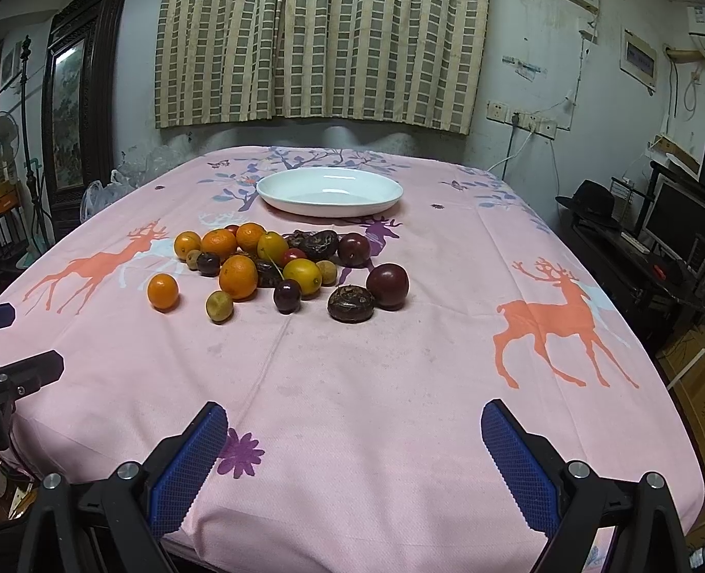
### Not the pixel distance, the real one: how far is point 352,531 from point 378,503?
About 0.9 inches.

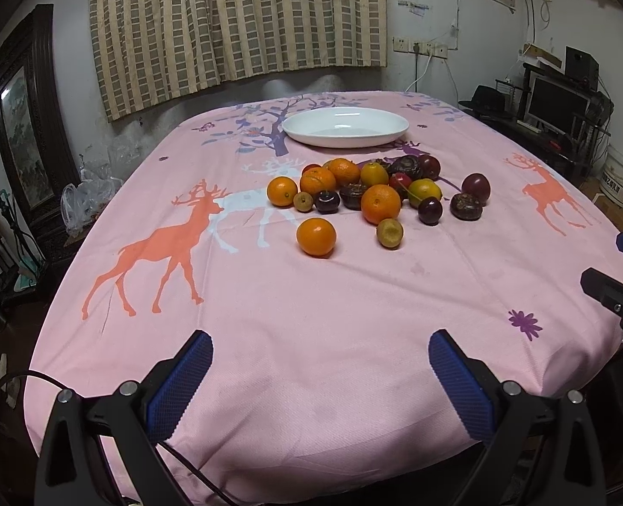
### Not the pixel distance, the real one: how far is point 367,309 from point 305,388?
About 3.1 inches.

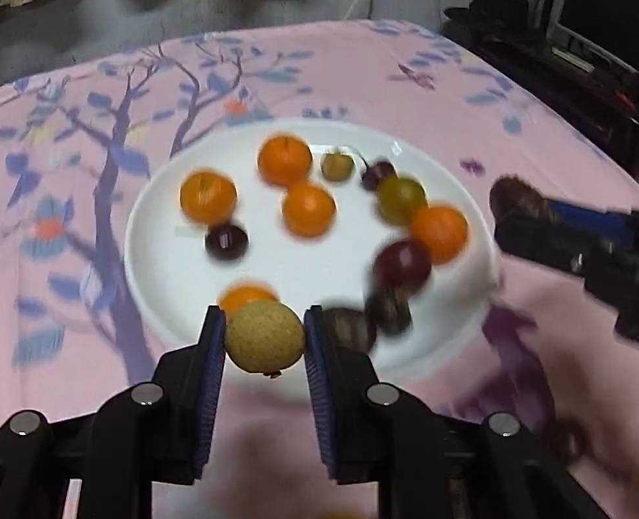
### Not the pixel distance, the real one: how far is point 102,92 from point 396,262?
About 15.8 inches.

